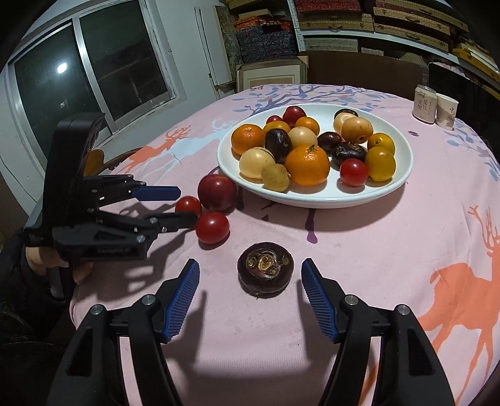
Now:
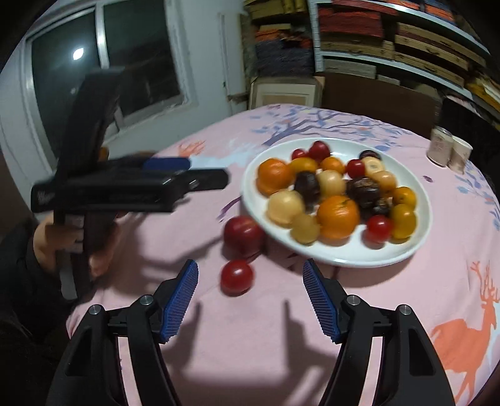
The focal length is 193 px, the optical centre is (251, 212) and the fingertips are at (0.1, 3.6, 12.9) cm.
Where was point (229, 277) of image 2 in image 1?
[204, 228]
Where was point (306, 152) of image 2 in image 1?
[281, 118]
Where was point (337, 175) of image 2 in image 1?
[308, 131]
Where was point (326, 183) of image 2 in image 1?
[297, 137]
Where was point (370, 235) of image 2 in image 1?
[345, 178]
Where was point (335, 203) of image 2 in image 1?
[301, 150]
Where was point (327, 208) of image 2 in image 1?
[293, 156]
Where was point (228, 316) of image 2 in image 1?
[205, 269]
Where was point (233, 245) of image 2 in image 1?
[206, 200]
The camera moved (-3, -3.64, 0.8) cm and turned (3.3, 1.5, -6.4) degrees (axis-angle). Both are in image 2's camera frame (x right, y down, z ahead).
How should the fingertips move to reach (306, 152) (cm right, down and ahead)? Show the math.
Same point in image 1: (281, 118)
Lens distortion: small
Corrected for the turn = (281, 118) rotated by (-3.3, -1.5, 6.4) degrees = (285, 135)
Disparity in x = 285 - 306 = -21 px
Pixels from centre = 285 - 251 = 34 px
Depth = (focal length × move right - pixels from centre × move ahead) / disparity = (193 × (-3) - 34 × 0.8) / (-21) = (-579 - 27.2) / (-21) = -606.2 / (-21) = 28.9 cm
Right of the camera ≈ 8.7 cm
Down from the camera ≈ -9.6 cm
Offset = (right, down, depth) - fingertips = (8.7, -9.6, 28.9) - (0.1, 3.6, 12.9) = (8.6, -13.2, 16.0) cm
Would the fingertips close on that exact spot? no
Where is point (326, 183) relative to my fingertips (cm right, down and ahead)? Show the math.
Same point in image 1: (297, 137)
Lens distortion: small
Corrected for the turn = (297, 137) rotated by (-3.3, -1.5, 6.4) degrees = (298, 155)
Disparity in x = 298 - 326 = -28 px
Pixels from centre = 298 - 251 = 47 px
Depth = (focal length × move right - pixels from centre × move ahead) / disparity = (193 × (-3) - 47 × 0.8) / (-28) = (-579 - 37.6) / (-28) = -616.6 / (-28) = 22.0 cm
Right of the camera ≈ 9.2 cm
Down from the camera ≈ -3.6 cm
Offset = (right, down, depth) - fingertips = (9.2, -3.6, 22.0) - (0.1, 3.6, 12.9) = (9.1, -7.2, 9.1) cm
Would the fingertips close on that exact spot? no
